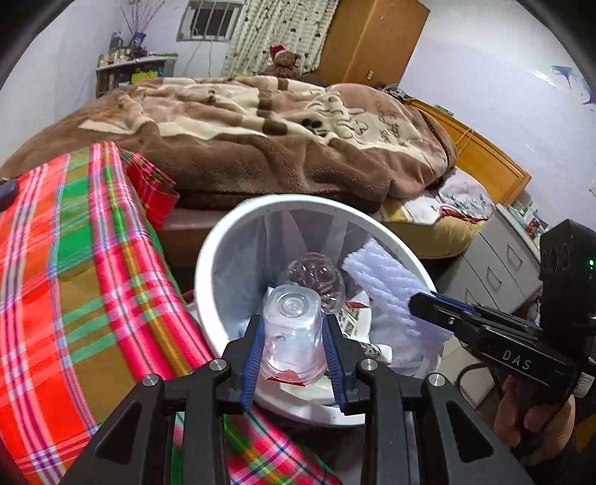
What's the z-distance of the surface at column 225, row 213 from the camera?
Answer:
approximately 426 mm
Which of the two, the surface at column 317, row 83 or the surface at column 225, row 194, is further from the camera?
Answer:
the surface at column 317, row 83
Which one is more distant from the lens: the surface at column 334, row 219 or the surface at column 201, row 235?
Answer:
the surface at column 201, row 235
